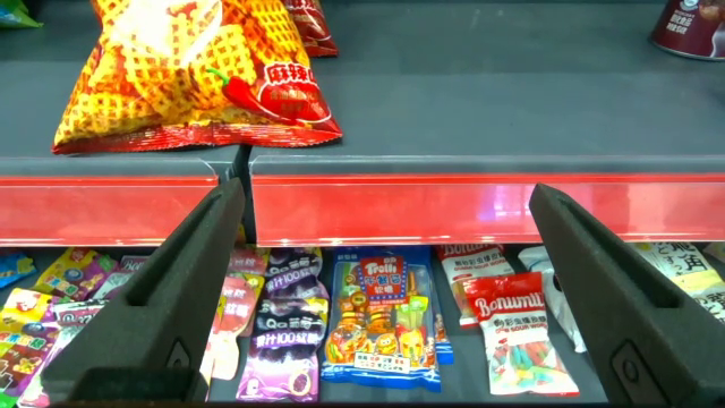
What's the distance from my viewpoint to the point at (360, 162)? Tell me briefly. I'd say 0.240 meters.
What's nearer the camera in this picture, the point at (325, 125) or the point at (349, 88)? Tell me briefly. The point at (325, 125).
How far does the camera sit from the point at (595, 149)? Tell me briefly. Maybe 0.246 meters.
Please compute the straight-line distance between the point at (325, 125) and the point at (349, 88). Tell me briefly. roughly 0.063 meters
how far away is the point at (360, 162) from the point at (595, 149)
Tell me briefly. That's roughly 0.158 meters.
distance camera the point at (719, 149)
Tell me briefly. Around 0.246 meters.
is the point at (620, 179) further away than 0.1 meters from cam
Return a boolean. True
